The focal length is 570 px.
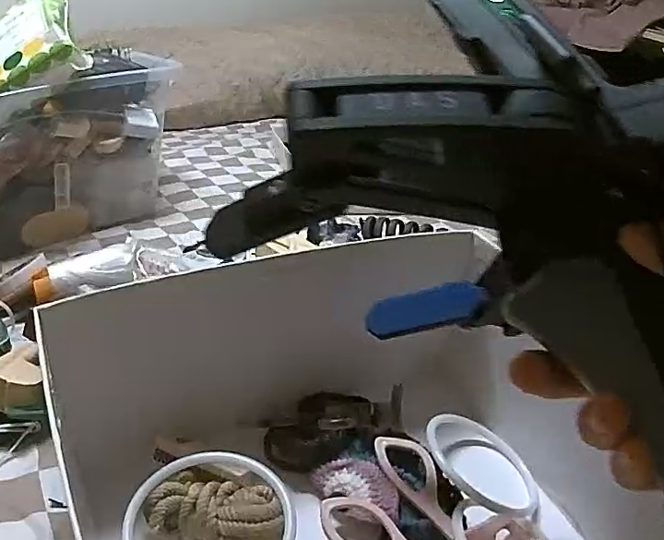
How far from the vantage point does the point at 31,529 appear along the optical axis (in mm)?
253

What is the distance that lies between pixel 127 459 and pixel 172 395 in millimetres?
45

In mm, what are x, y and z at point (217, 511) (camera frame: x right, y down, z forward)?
(-53, 111, 242)

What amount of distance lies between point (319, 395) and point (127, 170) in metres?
0.458

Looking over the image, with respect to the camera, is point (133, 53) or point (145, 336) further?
point (133, 53)

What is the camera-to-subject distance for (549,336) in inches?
6.10

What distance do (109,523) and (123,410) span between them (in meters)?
0.063

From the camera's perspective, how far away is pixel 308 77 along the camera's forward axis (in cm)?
120.4

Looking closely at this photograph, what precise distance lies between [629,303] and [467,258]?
21.8cm

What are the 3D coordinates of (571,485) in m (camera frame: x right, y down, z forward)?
(0.147, 0.122, 0.302)

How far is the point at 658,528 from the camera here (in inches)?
9.55

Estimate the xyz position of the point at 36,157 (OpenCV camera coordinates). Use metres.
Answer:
(-0.328, -0.143, 0.577)

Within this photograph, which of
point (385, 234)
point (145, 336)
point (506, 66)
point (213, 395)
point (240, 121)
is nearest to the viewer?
point (506, 66)

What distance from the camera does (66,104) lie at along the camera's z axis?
57.1cm

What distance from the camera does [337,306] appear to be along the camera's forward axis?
1.065 ft

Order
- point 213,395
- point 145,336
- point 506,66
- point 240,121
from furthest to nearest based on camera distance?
point 240,121 > point 213,395 > point 145,336 > point 506,66

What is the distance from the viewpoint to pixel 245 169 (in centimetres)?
89.1

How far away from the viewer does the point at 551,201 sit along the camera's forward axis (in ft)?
0.476

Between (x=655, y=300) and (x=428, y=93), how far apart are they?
0.081 metres

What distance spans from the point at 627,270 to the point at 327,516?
18.9 centimetres

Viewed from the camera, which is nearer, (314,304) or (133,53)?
(314,304)

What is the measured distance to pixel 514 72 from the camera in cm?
16.2

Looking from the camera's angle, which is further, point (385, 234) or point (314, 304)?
point (385, 234)
